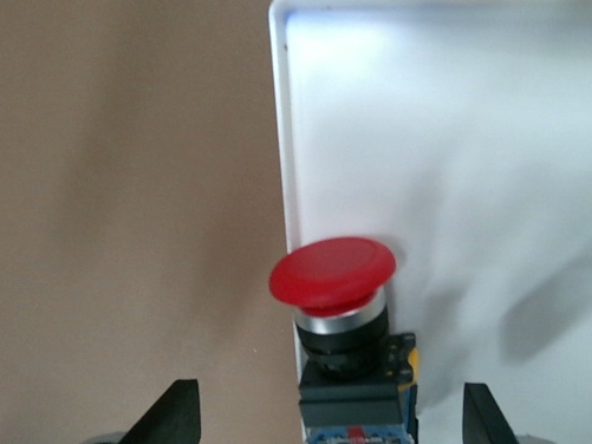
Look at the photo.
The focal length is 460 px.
What two moves in the plane at right angles to the fingers would put the TCP in line with the button at (339,344) (inches)? Answer in a sentence. Along its own axes, the gripper should go toward the button at (339,344) by 0.1 inches to the right and 0.9 inches up.
